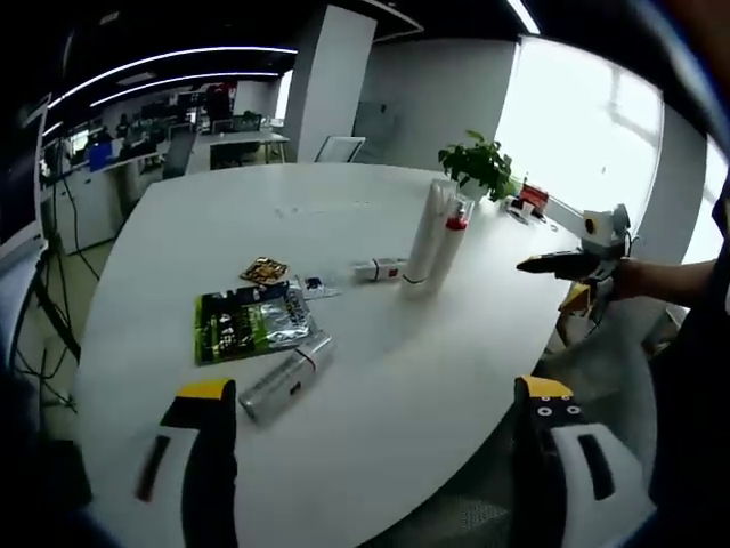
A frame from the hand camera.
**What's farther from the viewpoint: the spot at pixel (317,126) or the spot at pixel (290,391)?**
the spot at pixel (317,126)

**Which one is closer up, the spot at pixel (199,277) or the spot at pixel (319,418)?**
the spot at pixel (319,418)

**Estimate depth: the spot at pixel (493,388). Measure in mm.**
258 millimeters

